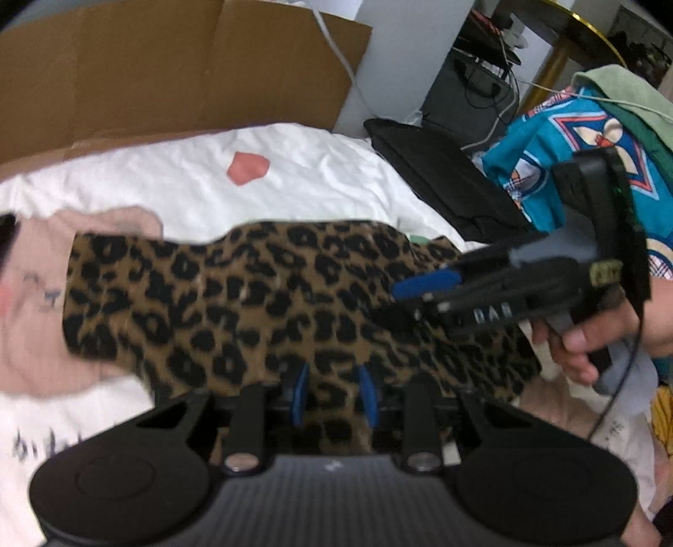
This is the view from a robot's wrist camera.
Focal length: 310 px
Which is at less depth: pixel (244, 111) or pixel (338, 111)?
Of pixel (244, 111) and pixel (338, 111), the one in front from the camera's view is pixel (244, 111).
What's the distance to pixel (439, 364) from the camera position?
Pixel (439, 364) is at a depth of 206 millimetres.
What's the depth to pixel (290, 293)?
Looking through the camera, pixel (290, 293) is about 197 millimetres away.
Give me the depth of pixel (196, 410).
Looking through the camera, pixel (196, 410) is about 79 millimetres away.
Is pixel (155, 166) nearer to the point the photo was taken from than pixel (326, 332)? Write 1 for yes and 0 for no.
0
